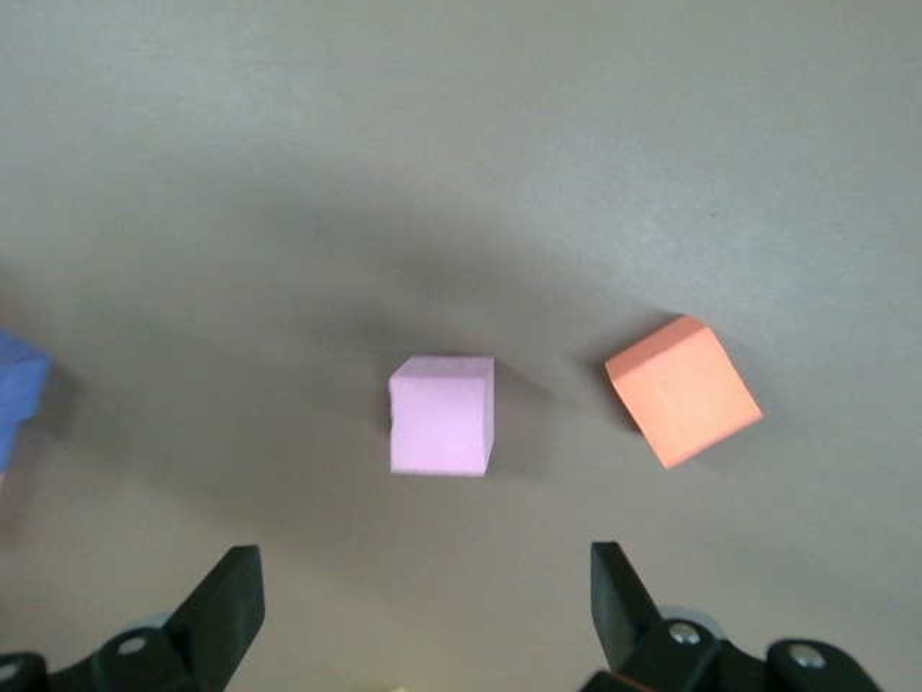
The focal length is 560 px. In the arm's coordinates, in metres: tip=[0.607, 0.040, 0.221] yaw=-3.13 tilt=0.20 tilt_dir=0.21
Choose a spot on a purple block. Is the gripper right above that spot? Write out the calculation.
Purple block: at (440, 395)
Where the gripper would land: (509, 383)
Error right in the picture ≈ -0.036 m
Error up in the picture ≈ 0.005 m (as if seen from straight overhead; perspective puts the point's pixel below the landing spot)
Picture right, in the arm's axes = (cos(yaw), sin(yaw)) = (cos(-3.13), sin(-3.13)) = (-1.000, -0.012)
Picture up, in the arm's axes = (-sin(yaw), cos(yaw)) = (0.012, -1.000)
Move = error right · picture right + error up · picture up = -0.036 · (-1.000, -0.012) + 0.005 · (0.012, -1.000) = (0.036, -0.005) m
Target = tip + move = (0.607, 0.040) + (0.036, -0.005) = (0.643, 0.035) m
Distance to move = √(0.036² + (-0.005)²) = 0.036 m
Lined up (within 0.02 m)? 0.036 ≥ 0.02, so no
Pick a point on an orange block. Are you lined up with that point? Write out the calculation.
Orange block: at (677, 381)
Where the gripper would land: (509, 383)
Error right in the picture ≈ 0.099 m
Error up in the picture ≈ 0.018 m
Picture right, in the arm's axes = (cos(yaw), sin(yaw)) = (cos(-3.13), sin(-3.13)) = (-1.000, -0.012)
Picture up, in the arm's axes = (-sin(yaw), cos(yaw)) = (0.012, -1.000)
Move = error right · picture right + error up · picture up = 0.099 · (-1.000, -0.012) + 0.018 · (0.012, -1.000) = (-0.099, -0.019) m
Target = tip + move = (0.607, 0.040) + (-0.099, -0.019) = (0.508, 0.021) m
Distance to move = √((-0.099)² + (-0.019)²) = 0.101 m
Lined up (within 0.02 m)? 0.101 ≥ 0.02, so no
